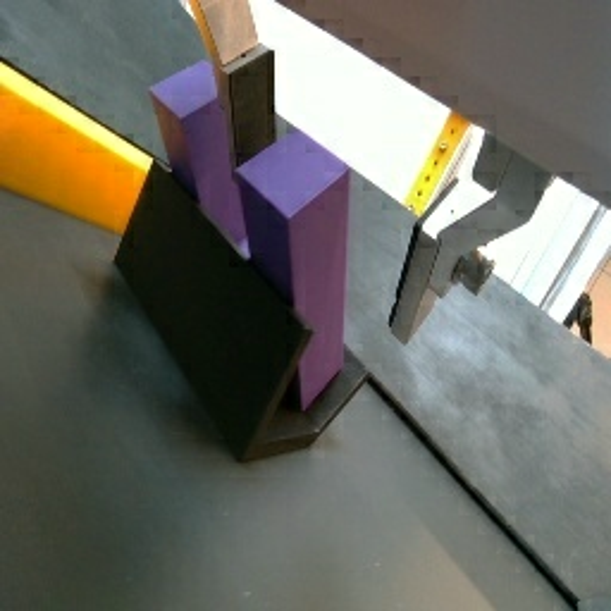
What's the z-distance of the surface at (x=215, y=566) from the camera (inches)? 4.1 in
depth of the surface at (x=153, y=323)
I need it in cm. 18.3 cm
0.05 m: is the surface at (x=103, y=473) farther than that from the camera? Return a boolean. true
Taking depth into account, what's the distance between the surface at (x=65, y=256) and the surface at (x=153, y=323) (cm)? 4.7 cm
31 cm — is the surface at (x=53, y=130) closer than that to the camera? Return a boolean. true
